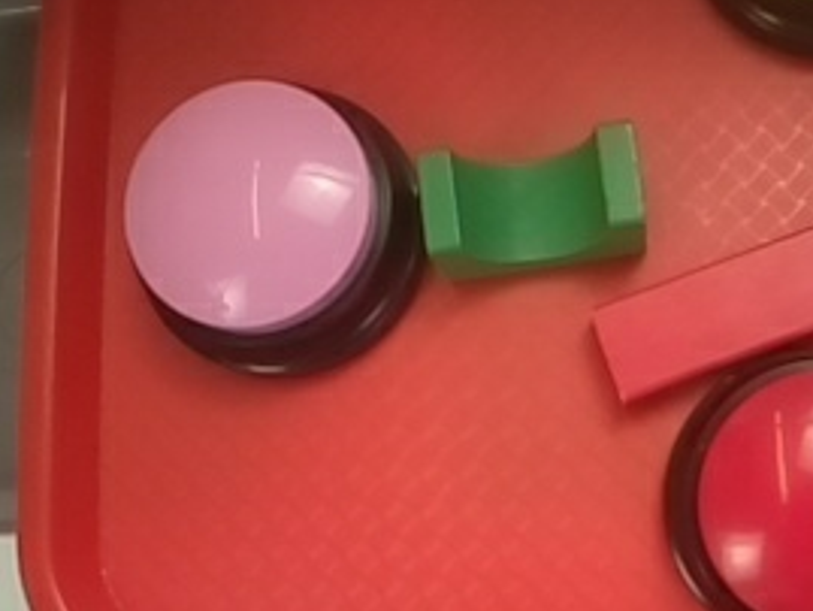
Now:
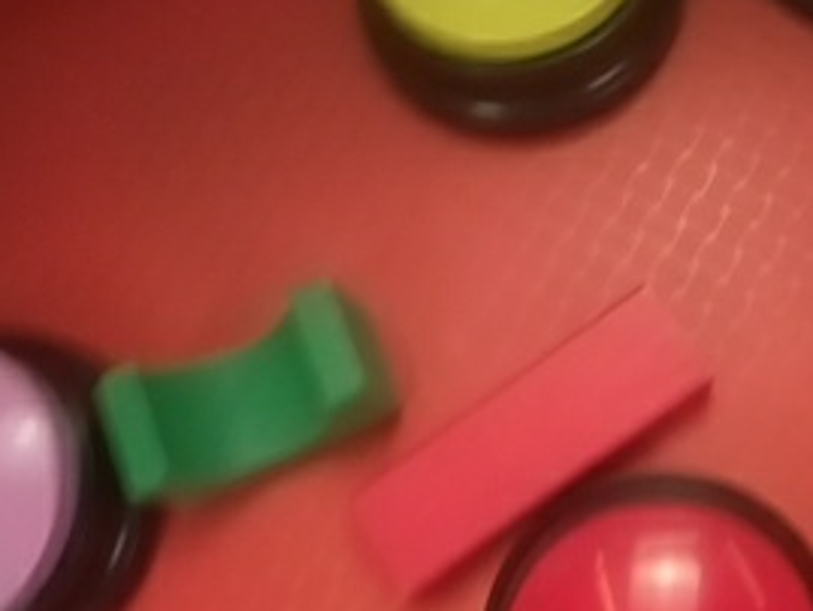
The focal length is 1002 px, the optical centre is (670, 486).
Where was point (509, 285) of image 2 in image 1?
[759, 175]
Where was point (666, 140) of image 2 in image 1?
out of view
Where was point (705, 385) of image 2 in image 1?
out of view
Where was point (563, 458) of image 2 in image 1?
[777, 324]
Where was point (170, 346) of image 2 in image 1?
[460, 146]
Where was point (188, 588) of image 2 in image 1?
[428, 350]
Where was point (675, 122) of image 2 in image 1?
out of view
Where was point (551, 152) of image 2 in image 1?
out of view
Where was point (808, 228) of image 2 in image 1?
out of view
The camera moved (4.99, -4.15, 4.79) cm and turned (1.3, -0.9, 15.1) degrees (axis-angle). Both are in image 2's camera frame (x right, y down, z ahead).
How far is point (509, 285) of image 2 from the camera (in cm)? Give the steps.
In image 1: (759, 175)
Lens distortion: small
Corrected for the turn = (759, 175) rotated by (-1.3, 0.9, -15.1) degrees = (693, 185)
Disparity in x = 693 - 509 = 184 px
Pixels from centre = 693 - 670 = 23 px
Depth = (focal length * move right - pixels from centre * move ahead) / disparity = (1002 * 4.99 - 23 * 4.79) / 184 = (4999.98 - 110.17) / 184 = 4889.81 / 184 = 26.6 cm
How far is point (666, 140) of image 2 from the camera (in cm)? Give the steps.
In image 1: out of view, so can't triangulate
Depth: about 26.5 cm
